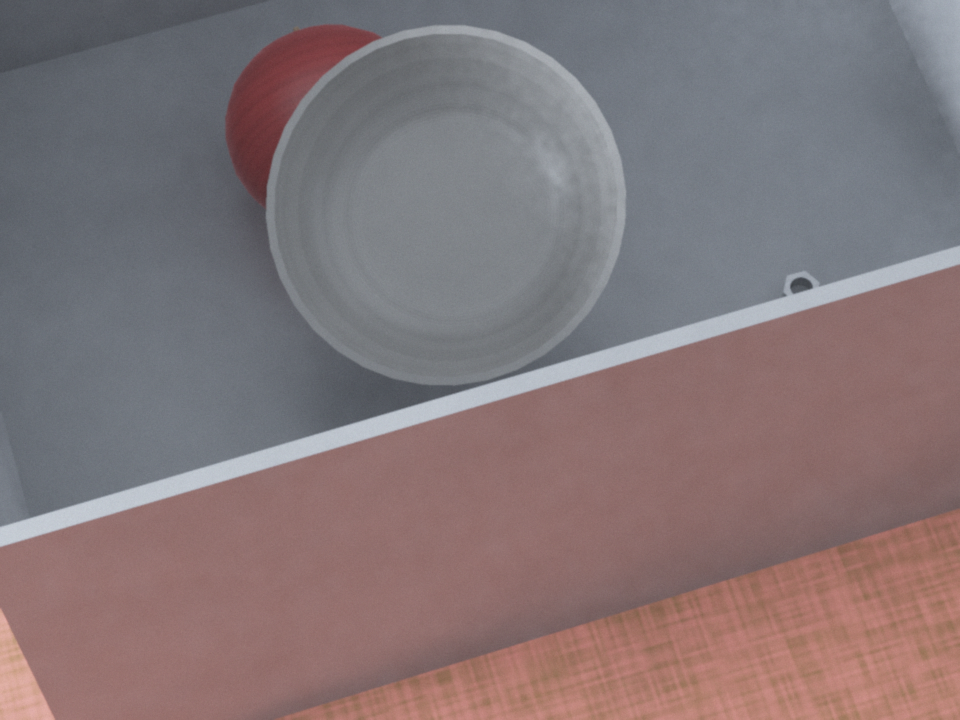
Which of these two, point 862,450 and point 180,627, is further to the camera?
point 862,450

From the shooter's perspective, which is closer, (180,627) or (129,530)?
(129,530)

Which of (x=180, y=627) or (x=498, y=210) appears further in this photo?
(x=498, y=210)

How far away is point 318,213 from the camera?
95.6cm

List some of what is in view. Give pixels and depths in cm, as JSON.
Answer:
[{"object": "bowl", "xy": [446, 205], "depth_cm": 96.0}]

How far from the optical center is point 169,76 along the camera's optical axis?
1055mm

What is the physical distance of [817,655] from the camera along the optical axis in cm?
95.2

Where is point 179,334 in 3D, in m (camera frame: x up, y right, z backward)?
(0.010, -0.116, -1.005)

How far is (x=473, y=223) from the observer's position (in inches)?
37.75

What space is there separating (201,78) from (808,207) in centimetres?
24.9

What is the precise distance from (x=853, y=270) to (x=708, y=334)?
267 millimetres

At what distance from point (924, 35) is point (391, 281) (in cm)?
24.5

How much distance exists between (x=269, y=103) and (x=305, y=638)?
209 mm

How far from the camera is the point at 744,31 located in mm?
1064

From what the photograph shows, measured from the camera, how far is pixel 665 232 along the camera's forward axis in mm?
1024

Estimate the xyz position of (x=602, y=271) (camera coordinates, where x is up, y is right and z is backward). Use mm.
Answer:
(31, 43, -925)

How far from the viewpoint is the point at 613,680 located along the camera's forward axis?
0.948 meters

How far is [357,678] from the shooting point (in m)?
0.931
